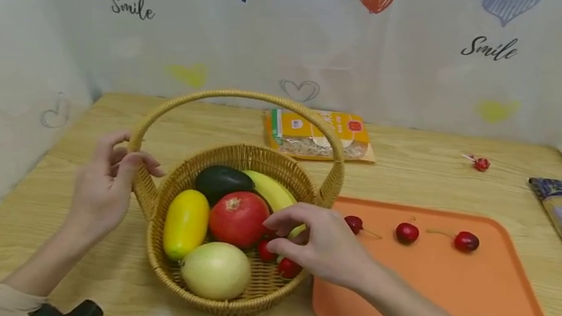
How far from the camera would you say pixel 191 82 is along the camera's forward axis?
0.717 metres

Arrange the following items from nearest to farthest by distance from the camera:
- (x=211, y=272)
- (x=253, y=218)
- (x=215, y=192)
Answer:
(x=211, y=272) → (x=253, y=218) → (x=215, y=192)

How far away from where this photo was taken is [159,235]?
1.526 feet

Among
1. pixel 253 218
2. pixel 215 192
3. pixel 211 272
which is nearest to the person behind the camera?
pixel 211 272

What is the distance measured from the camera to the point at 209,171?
0.529 m

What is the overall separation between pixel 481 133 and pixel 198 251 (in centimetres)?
64.0

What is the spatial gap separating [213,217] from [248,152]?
0.144 metres

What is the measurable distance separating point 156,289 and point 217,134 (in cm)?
32.2

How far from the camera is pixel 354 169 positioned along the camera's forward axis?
661 mm

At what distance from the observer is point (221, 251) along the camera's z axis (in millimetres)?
426

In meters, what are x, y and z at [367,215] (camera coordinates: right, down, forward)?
(0.136, 0.099, 0.561)

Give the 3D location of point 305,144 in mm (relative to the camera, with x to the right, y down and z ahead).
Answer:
(46, -28, 661)

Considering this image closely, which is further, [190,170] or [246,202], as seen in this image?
[190,170]

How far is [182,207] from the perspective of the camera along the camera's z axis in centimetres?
48.7

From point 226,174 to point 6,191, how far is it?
351 millimetres

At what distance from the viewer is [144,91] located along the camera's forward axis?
0.755 m

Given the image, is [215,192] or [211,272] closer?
[211,272]

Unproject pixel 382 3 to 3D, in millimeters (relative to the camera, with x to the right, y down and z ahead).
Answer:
(156, -265, 520)

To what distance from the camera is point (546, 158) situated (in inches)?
28.74

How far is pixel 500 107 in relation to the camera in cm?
66.9

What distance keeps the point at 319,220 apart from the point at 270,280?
163mm

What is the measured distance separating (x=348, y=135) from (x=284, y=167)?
6.82 inches
